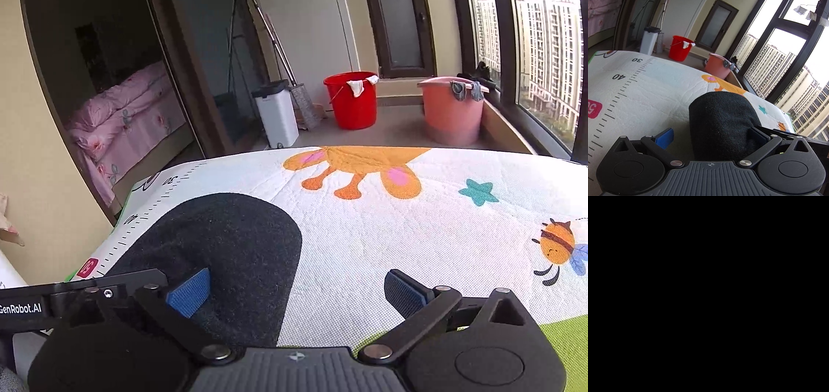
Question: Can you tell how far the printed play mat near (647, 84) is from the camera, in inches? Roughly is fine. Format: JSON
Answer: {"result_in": 9}

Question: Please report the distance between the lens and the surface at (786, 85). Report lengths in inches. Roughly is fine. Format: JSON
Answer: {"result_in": 35}

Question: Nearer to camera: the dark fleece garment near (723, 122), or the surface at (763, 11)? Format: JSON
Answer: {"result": "dark fleece garment near (723, 122)"}

